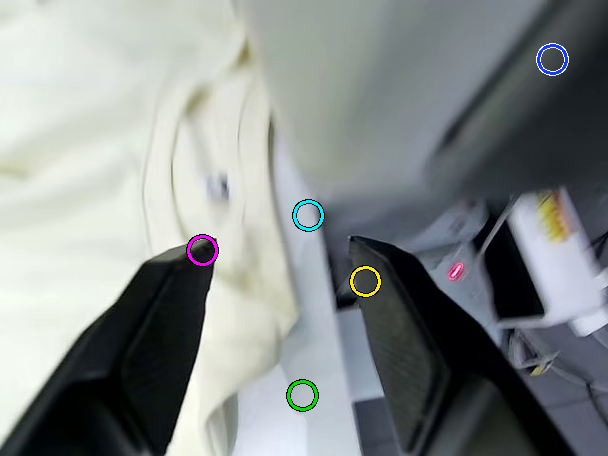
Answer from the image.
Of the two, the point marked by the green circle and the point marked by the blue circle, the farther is the point marked by the green circle.
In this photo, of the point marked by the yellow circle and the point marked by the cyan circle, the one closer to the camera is the point marked by the yellow circle.
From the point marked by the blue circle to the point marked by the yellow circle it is 9.3 cm.
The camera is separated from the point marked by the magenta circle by 9.3 cm.
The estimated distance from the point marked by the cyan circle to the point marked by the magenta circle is 8.5 cm.
